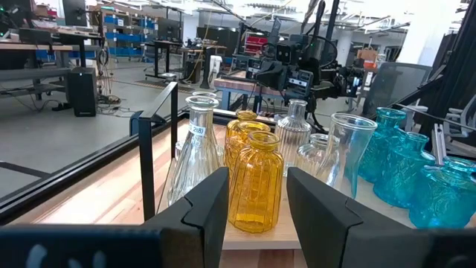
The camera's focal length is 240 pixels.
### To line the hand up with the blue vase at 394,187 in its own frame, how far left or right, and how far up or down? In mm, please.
It's 226mm to the right and 143mm down.

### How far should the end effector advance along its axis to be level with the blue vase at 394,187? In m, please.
0.221m along the approach axis.

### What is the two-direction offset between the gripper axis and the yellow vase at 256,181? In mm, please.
You'd move 9mm to the right and 83mm down.

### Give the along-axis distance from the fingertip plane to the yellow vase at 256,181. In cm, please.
I'd say 13.8cm.

